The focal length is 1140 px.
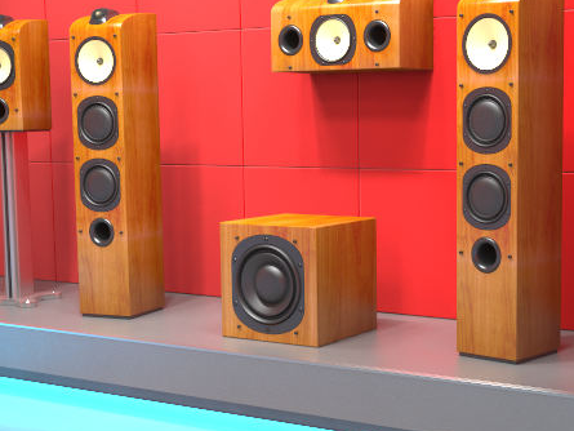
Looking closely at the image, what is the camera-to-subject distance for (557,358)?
318cm

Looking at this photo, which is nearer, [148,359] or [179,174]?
[148,359]

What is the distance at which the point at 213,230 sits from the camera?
14.3ft

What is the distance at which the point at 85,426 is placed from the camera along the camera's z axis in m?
3.51

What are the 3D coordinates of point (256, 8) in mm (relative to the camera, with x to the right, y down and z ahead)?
(-110, -747, 4170)

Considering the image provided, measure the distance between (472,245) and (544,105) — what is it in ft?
1.43

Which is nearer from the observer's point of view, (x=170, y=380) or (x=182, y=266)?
(x=170, y=380)

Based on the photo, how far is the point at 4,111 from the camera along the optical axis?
4433 millimetres

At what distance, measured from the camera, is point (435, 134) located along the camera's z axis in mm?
3791

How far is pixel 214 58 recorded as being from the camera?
4.30 m

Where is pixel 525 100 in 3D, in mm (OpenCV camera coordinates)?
(642, -311, 3059)

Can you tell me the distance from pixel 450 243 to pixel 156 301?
1.07 metres

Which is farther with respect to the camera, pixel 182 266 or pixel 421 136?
pixel 182 266

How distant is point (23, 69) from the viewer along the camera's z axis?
4176 mm

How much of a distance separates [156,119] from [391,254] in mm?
951

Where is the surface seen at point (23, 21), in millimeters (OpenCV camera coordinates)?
(-948, -700, 4218)

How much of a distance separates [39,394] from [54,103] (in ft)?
4.50

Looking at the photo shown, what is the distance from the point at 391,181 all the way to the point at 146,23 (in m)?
1.00

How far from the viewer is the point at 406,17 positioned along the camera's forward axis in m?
3.61

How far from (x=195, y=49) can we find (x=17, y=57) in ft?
2.12

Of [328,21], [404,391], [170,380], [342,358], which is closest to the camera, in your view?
[404,391]

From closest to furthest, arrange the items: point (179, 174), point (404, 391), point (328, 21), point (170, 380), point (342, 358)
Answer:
point (404, 391) → point (342, 358) → point (170, 380) → point (328, 21) → point (179, 174)

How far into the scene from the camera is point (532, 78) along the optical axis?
3.07 meters
